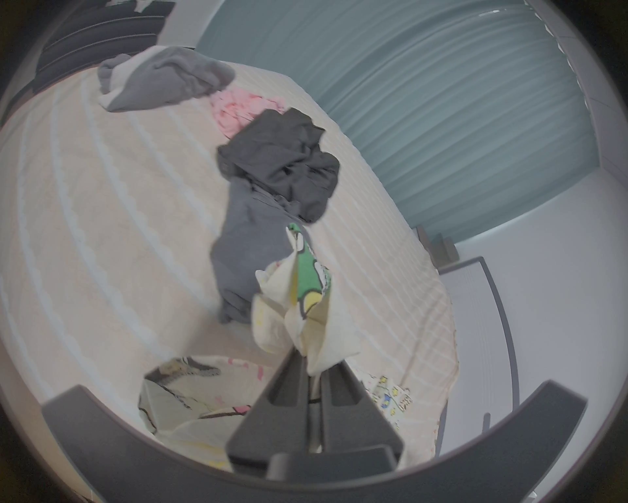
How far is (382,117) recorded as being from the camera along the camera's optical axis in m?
1.00

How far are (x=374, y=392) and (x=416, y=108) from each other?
5.115ft

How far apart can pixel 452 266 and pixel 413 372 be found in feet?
4.10

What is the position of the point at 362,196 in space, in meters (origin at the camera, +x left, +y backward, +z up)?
(-0.207, -0.682, 0.231)

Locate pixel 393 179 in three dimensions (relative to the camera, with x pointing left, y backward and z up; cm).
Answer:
(-67.4, -129.3, 61.2)

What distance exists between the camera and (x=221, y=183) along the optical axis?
25.1 cm

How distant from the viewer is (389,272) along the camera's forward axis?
57.9 centimetres

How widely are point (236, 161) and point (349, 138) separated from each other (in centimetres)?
128.3

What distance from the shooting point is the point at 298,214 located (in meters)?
0.30

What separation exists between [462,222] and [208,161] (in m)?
1.93

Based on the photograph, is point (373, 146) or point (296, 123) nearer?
point (296, 123)

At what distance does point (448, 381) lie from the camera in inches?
20.84

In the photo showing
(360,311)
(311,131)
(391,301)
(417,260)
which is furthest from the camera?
(417,260)

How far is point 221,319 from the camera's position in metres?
0.19

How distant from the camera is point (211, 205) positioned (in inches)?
8.93

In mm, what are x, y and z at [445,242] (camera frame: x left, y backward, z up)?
(-1329, -1439, 87)

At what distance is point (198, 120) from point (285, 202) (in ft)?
0.90

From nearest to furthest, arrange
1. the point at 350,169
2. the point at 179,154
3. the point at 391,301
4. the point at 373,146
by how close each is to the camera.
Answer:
the point at 179,154 → the point at 391,301 → the point at 350,169 → the point at 373,146

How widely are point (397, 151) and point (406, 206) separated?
1.678 ft

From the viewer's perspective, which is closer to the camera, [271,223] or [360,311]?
[271,223]

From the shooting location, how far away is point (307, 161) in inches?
12.04

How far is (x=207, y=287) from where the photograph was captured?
188 millimetres
